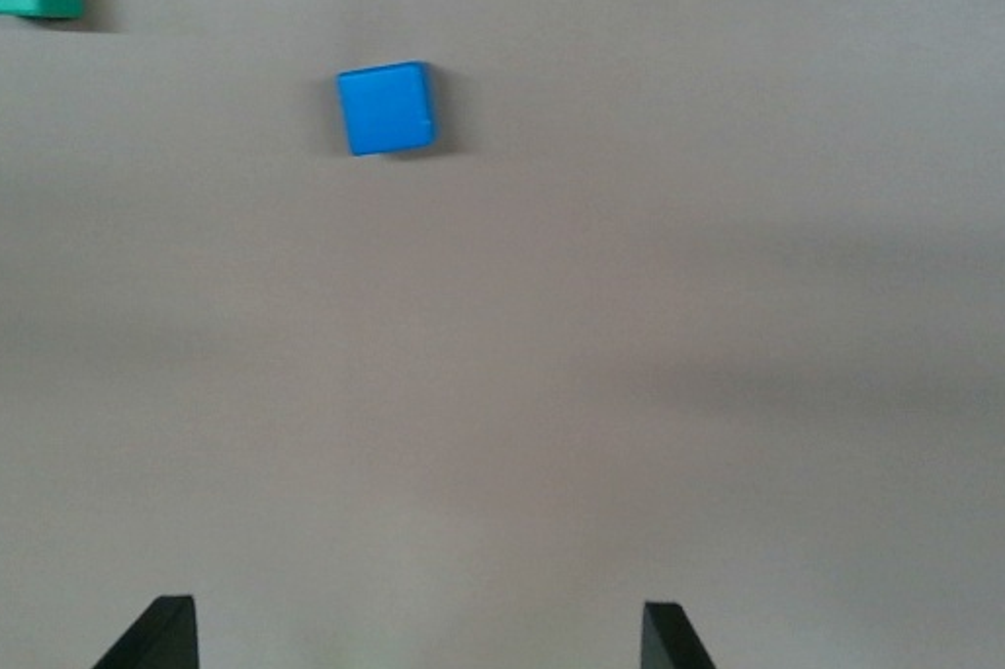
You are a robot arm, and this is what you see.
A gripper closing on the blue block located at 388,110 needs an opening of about 5.4 cm.
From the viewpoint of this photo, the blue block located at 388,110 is 45.9 cm away.
